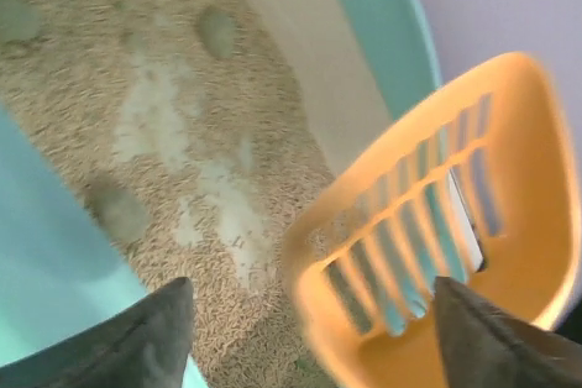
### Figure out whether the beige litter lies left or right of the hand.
left

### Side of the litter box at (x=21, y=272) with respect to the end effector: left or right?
left

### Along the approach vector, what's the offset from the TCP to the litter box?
about 1.1cm

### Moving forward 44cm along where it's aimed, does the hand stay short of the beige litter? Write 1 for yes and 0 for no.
0

